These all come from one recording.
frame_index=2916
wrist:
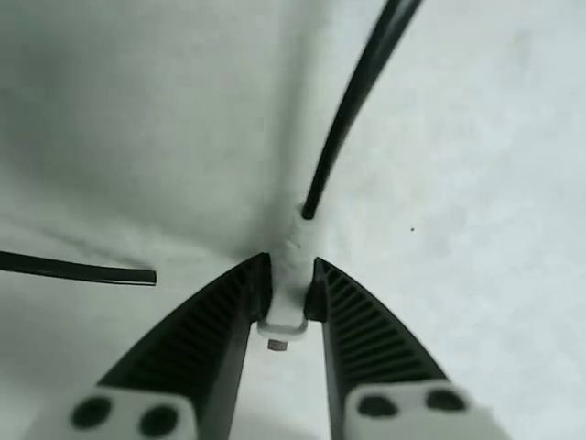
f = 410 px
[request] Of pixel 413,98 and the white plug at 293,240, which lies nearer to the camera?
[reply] pixel 413,98
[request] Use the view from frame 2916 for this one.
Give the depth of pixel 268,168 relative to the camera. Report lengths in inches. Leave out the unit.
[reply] 4.1
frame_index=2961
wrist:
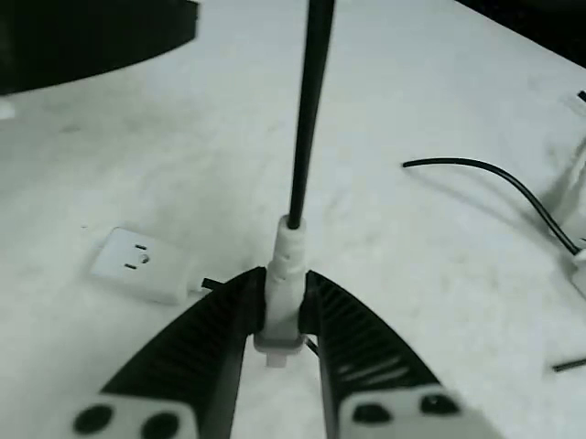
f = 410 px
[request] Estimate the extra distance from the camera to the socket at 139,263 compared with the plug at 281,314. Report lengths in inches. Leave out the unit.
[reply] 4.3
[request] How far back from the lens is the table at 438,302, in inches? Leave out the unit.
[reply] 9.5
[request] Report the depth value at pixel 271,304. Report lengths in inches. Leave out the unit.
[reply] 4.9
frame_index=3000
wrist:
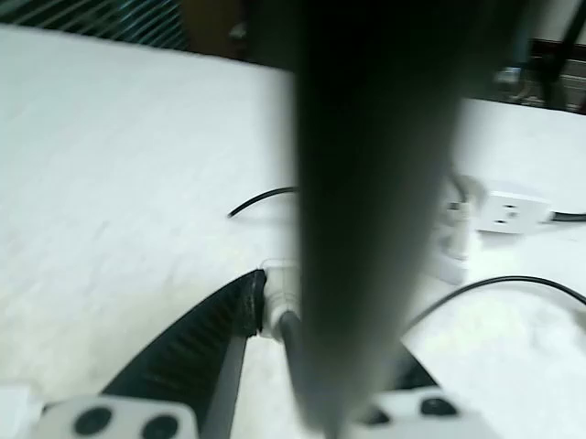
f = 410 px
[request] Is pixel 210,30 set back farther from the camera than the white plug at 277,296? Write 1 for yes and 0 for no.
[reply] 1
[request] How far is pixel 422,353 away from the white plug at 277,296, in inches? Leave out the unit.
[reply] 5.8
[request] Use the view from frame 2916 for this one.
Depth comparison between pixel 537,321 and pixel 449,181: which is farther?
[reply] pixel 537,321
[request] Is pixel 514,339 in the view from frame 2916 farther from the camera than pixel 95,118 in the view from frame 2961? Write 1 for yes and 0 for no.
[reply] 0
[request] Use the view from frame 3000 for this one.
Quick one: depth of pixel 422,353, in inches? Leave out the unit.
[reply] 9.2
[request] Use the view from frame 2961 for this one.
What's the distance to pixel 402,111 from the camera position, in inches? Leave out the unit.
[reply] 12.8
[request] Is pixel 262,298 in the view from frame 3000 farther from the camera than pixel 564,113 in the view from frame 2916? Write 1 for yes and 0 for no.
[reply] 1
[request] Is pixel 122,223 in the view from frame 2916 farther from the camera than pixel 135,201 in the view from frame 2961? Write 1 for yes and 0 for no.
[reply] 0
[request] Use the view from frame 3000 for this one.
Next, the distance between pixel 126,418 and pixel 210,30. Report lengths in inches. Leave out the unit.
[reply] 38.9
